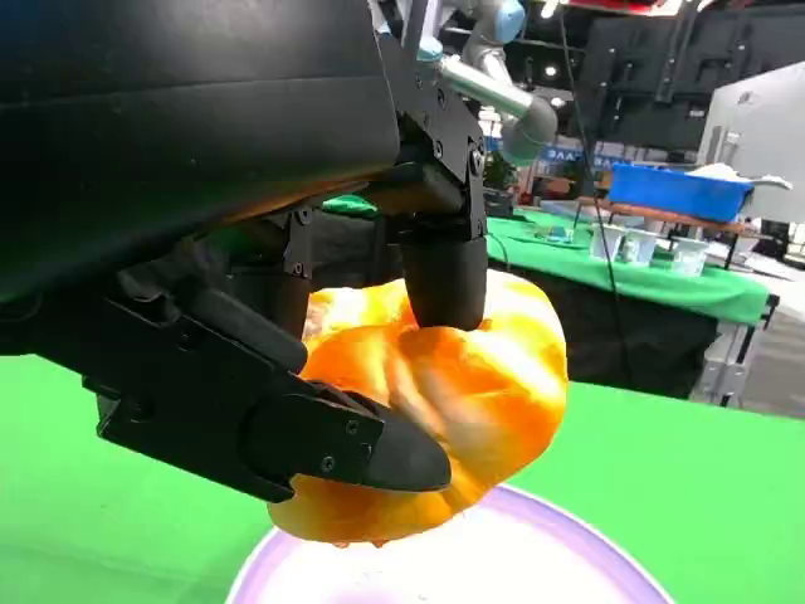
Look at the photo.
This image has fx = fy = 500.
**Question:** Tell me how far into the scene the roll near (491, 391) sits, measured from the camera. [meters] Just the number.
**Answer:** 0.139

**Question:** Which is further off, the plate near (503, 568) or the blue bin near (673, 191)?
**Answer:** blue bin

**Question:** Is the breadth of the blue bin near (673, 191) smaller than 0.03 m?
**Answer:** Nope

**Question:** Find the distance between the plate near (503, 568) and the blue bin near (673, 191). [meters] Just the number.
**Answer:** 0.834

